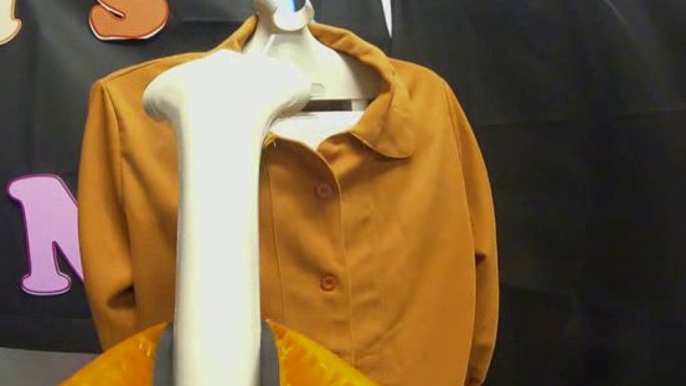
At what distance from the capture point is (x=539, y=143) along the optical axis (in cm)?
78.3

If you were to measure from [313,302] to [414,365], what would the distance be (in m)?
0.16

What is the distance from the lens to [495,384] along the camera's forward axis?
32.20 inches

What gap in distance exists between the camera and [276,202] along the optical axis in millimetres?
355

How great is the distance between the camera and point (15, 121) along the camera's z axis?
2.123ft

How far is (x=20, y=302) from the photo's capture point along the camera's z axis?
65.3 centimetres

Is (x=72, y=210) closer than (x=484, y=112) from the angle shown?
Yes

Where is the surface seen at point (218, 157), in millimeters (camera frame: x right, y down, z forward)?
(-45, -15, 143)

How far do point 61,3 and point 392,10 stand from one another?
3.242 feet

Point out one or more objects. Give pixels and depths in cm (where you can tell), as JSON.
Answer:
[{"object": "orange shirt", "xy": [385, 231], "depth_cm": 39.8}, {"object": "white hanger", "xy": [300, 45]}, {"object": "white garment steamer", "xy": [217, 231], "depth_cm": 13.2}]

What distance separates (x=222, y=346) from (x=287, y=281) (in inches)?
9.67

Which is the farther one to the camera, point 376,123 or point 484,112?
point 484,112

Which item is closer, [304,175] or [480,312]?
[304,175]

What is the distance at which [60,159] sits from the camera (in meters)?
0.71

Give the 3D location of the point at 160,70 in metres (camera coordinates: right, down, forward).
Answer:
(-0.168, -0.133, 0.339)

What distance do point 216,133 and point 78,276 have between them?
0.80 meters

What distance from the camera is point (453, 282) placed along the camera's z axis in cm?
43.2

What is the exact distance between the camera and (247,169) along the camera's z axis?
14.9 centimetres
